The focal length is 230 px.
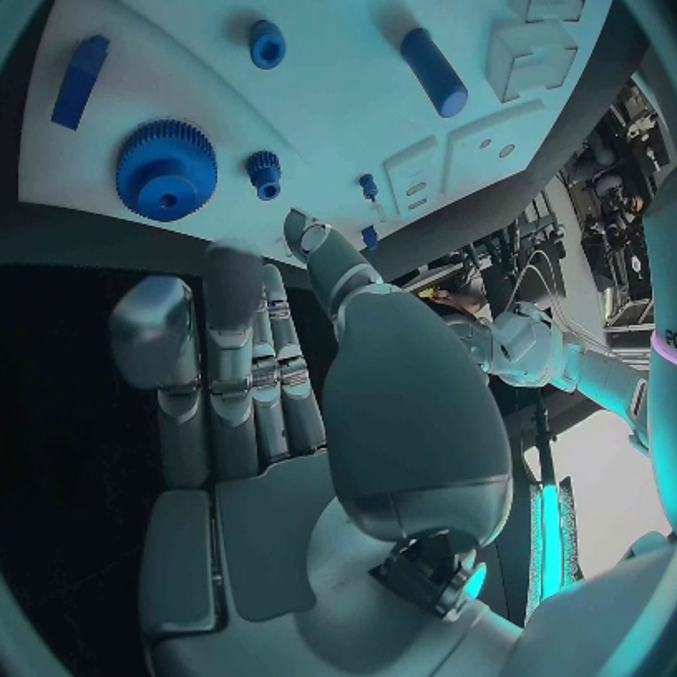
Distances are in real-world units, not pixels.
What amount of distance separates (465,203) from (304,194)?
0.29 metres

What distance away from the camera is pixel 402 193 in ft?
0.71

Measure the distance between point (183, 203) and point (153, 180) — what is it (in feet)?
0.08

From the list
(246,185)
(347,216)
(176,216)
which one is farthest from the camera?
(347,216)

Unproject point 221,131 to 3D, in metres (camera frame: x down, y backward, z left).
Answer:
(-0.093, -0.093, 0.065)

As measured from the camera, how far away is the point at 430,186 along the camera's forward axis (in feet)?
0.73

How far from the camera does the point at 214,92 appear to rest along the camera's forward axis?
72 mm

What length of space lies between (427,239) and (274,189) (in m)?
0.40

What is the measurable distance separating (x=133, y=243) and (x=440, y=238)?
53.4 centimetres

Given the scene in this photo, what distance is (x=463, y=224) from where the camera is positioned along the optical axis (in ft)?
1.38

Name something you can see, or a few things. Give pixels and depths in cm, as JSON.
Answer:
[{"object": "gear", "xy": [166, 170], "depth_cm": 8.0}]

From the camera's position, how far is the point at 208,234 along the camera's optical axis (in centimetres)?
17.0

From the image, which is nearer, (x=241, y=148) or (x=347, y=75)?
(x=347, y=75)

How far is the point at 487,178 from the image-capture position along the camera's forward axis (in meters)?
0.24

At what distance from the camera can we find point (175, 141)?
75 millimetres

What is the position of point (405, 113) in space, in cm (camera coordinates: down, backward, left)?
(-12.5, -12.2, -4.9)

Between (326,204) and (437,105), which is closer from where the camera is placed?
(437,105)

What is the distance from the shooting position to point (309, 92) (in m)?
0.09
